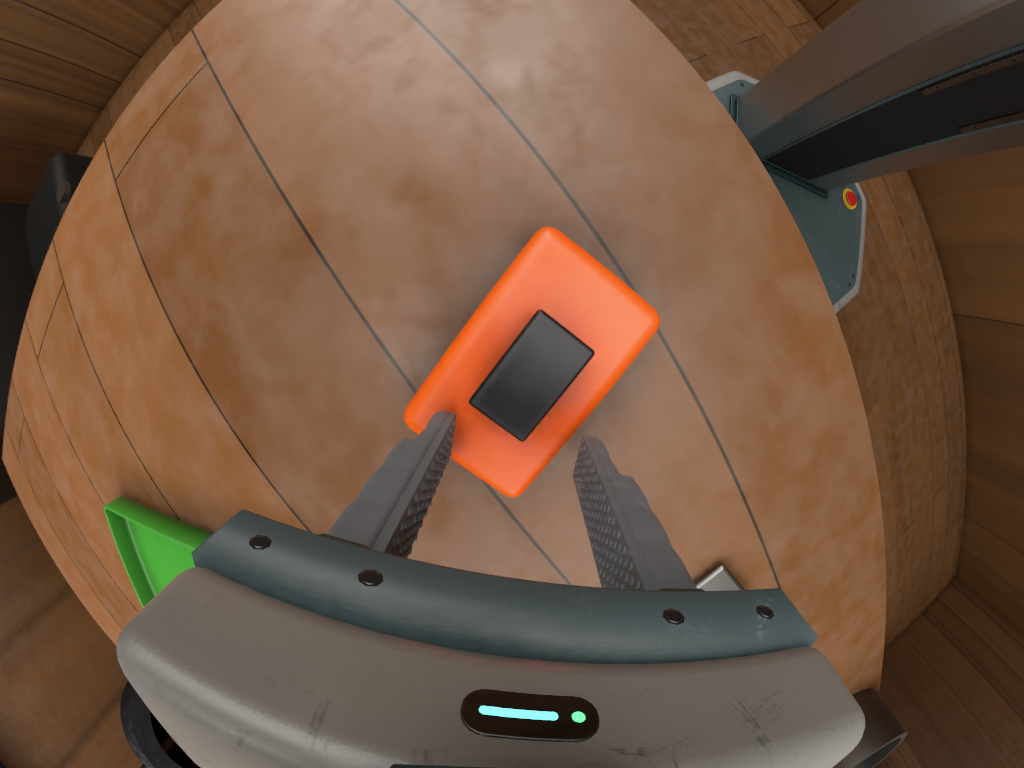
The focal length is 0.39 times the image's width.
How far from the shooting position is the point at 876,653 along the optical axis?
0.306 meters

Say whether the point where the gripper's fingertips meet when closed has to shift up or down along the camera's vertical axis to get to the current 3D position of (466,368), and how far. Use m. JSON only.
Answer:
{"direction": "up", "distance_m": 0.040}

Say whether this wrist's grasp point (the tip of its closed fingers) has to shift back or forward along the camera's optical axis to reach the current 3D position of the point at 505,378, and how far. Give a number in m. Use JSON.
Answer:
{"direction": "back", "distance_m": 0.025}

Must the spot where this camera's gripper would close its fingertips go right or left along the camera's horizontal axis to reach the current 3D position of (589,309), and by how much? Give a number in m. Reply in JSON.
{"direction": "right", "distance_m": 0.036}

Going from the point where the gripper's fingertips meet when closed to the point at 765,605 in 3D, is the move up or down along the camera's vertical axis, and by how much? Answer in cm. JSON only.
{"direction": "down", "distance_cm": 1.8}

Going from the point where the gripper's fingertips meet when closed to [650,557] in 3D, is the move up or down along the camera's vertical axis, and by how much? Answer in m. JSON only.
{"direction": "down", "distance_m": 0.017}

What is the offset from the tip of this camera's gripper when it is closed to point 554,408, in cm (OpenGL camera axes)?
(1.9, 2.0, 0.5)

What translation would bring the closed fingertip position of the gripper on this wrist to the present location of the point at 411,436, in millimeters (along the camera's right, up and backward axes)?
(-64, 0, -36)

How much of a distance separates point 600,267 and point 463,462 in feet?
0.403

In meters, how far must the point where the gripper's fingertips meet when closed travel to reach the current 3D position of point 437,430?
0.049

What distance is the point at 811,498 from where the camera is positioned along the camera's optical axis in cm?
24.8

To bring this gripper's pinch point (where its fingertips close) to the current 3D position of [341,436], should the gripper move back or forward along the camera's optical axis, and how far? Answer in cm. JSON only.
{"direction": "forward", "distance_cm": 3.8}

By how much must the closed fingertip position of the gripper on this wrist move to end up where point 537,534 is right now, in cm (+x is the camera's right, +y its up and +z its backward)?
(1.5, -6.9, -4.9)

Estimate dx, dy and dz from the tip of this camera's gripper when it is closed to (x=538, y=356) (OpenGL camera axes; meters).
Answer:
(0.010, 0.045, 0.027)

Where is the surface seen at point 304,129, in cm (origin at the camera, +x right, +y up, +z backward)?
(-13.6, 16.7, -20.1)

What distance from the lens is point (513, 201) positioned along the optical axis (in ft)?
0.693

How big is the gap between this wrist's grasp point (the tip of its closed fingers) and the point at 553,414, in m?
0.026

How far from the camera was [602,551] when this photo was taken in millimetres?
128

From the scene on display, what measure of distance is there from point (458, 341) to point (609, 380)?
0.078m

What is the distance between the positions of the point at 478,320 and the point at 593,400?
0.070m
